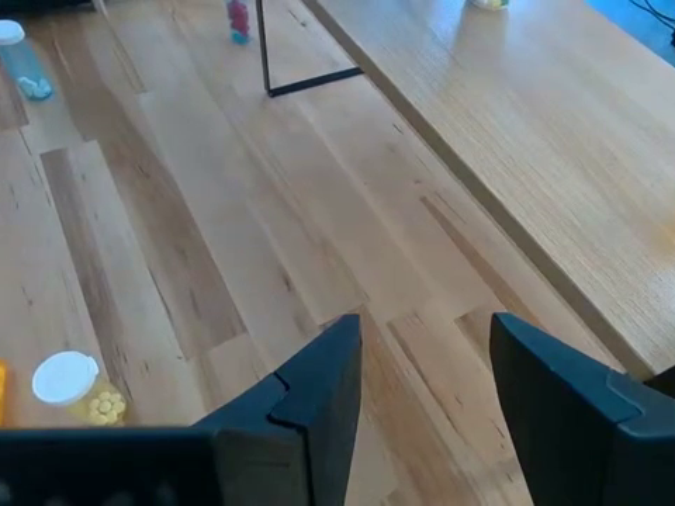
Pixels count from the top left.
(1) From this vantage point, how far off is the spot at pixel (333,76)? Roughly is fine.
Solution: 49 centimeters
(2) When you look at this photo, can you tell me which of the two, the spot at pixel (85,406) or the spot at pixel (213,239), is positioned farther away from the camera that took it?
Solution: the spot at pixel (213,239)
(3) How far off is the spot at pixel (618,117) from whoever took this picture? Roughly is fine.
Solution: 25 centimeters
